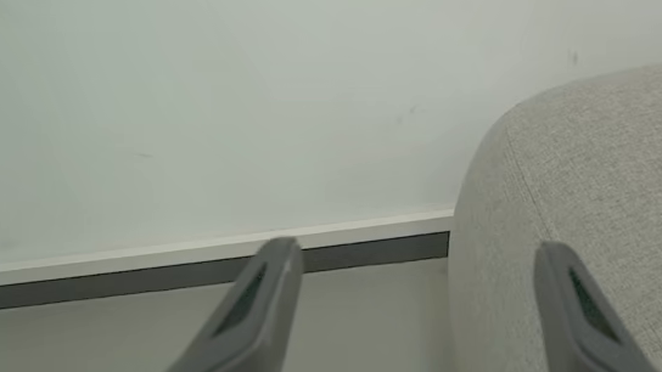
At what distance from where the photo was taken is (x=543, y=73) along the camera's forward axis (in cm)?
62.4

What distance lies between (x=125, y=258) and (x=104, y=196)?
0.283 feet

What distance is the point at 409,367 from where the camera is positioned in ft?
2.08

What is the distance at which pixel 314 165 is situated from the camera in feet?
2.31

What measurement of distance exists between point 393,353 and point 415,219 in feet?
0.55

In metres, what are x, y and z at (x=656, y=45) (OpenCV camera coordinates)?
(0.347, -0.153, 0.600)

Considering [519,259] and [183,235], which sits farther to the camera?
[183,235]

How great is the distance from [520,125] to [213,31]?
36.4 cm

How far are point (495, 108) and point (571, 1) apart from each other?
0.14 meters

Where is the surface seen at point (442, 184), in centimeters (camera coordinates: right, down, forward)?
(13.3, -0.3, 70.7)

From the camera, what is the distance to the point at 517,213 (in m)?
0.32

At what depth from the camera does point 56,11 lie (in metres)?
0.62

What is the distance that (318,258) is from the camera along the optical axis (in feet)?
2.51

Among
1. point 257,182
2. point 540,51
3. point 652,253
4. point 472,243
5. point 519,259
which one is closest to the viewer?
point 652,253

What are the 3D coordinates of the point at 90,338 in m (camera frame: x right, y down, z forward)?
(-0.291, 0.187, 0.764)

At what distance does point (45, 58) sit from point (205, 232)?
0.25m

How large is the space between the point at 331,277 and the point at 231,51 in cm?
30.8

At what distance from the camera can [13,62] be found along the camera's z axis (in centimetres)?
65.5

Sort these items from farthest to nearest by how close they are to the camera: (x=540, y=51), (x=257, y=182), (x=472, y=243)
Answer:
1. (x=257, y=182)
2. (x=540, y=51)
3. (x=472, y=243)

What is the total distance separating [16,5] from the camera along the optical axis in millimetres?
624

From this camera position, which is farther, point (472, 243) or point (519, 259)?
point (472, 243)

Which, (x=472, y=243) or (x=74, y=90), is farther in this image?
(x=74, y=90)

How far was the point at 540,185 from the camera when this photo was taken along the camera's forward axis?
315 millimetres
